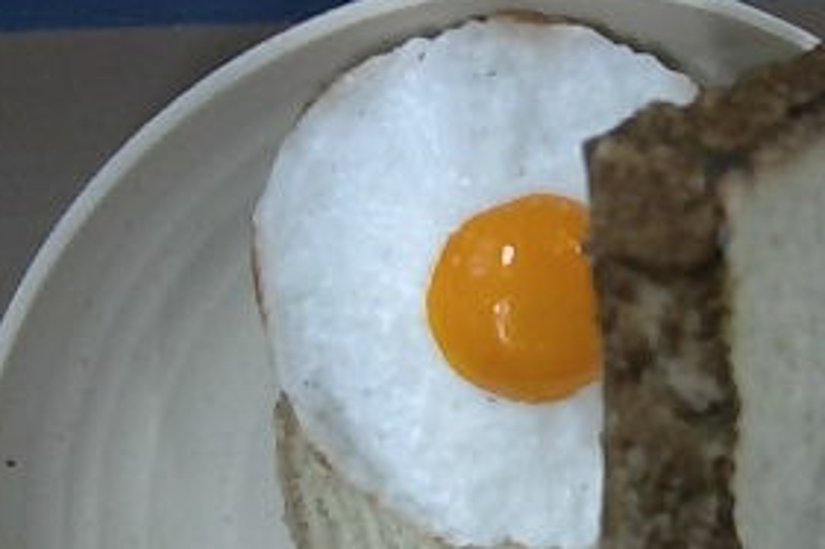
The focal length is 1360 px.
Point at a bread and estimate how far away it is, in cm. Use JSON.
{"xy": [782, 218], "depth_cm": 15.0}
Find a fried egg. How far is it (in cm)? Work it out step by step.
Location: (418, 224)
Opposite edges: (394, 509), (504, 16)
Size in pixels = √((504 − 394)² + (509 − 16)²) = 505 px
Actual size ≈ 8.6 cm
Distance = focal length × actual size ÷ size in pixels = 1360 × 8.6 ÷ 505 = 23.2 cm
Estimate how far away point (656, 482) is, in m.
0.149
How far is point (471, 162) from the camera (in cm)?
22.7
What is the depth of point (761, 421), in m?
0.154
